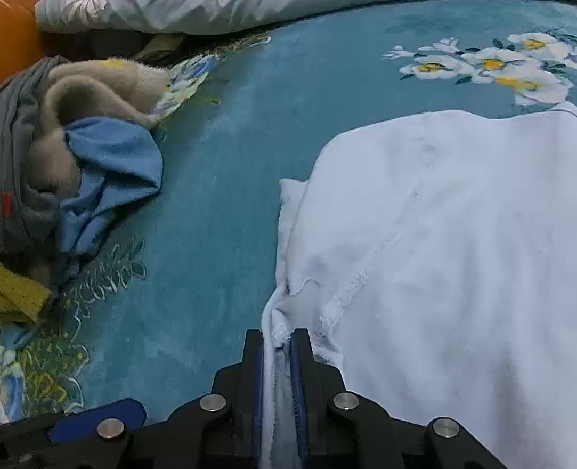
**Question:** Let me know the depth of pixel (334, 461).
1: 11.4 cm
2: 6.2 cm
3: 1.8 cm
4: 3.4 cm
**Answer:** 2: 6.2 cm

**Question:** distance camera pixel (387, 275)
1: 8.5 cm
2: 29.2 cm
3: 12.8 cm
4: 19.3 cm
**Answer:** 3: 12.8 cm

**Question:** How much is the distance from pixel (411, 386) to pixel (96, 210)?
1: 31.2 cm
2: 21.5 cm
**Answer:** 1: 31.2 cm

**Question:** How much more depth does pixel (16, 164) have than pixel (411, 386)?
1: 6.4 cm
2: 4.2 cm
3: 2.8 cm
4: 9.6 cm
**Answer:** 4: 9.6 cm

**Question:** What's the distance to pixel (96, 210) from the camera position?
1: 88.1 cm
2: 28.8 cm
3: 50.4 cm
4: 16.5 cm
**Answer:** 2: 28.8 cm

